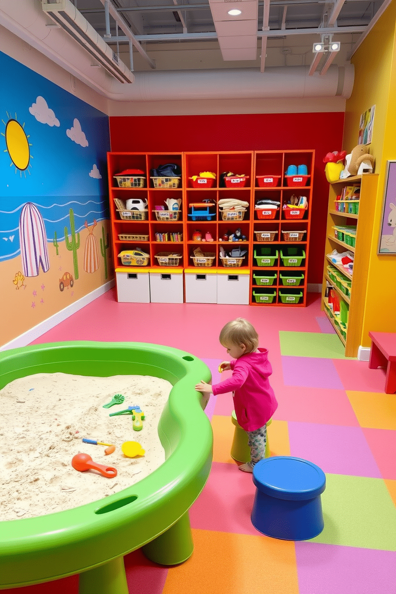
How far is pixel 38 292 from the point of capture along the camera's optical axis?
4672 mm

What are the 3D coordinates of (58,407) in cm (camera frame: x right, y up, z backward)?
(-79, -63, -229)

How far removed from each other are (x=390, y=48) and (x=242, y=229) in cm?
340

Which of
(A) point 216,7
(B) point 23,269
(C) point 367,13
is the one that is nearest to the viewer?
(A) point 216,7

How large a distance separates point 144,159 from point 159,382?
4978mm

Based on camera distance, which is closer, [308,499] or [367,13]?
[308,499]

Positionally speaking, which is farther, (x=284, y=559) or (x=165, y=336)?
(x=165, y=336)

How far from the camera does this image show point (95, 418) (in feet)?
7.15

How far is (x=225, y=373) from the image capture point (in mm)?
3746

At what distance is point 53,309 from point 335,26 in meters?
4.66

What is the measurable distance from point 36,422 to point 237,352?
114cm

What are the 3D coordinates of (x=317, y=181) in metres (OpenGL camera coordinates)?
(1.91, 1.86, -6.43)

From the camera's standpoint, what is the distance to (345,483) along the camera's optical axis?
2.29 metres

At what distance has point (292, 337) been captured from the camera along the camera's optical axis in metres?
4.65

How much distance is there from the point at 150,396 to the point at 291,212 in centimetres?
427

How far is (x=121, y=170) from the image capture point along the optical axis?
21.9 feet

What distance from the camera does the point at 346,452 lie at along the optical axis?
2576 mm

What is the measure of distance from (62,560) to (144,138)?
6434mm

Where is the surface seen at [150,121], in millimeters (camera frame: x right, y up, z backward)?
(-770, 2855, -6531)

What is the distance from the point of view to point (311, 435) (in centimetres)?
276

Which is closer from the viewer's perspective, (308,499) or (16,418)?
(308,499)

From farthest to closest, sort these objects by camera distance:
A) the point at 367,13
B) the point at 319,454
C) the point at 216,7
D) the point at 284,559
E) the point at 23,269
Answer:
the point at 367,13, the point at 23,269, the point at 216,7, the point at 319,454, the point at 284,559

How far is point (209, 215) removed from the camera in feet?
19.8
